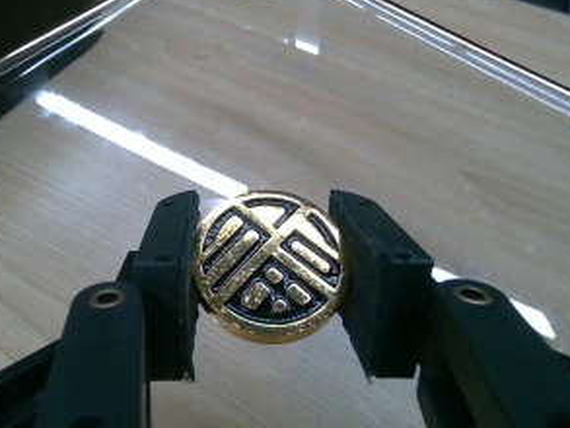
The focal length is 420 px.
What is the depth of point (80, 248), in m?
0.178
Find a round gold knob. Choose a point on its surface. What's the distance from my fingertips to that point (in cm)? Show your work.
Where the fingertips would meet: pixel (260, 219), depth ≈ 11.2 cm
Round gold knob: pixel (269, 261), depth ≈ 8.7 cm
Ahead = object depth − fingertip depth = 8.7 − 11.2 = -2.5 cm
Right of the fingertips ≈ 0.0 cm
Down from the fingertips ≈ 0.7 cm
Distance = √(ahead² + right² + down²) = √((-2.5)² + 0.0² + 0.7²) = 2.6 cm
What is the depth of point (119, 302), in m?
0.066
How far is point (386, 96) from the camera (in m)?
0.244
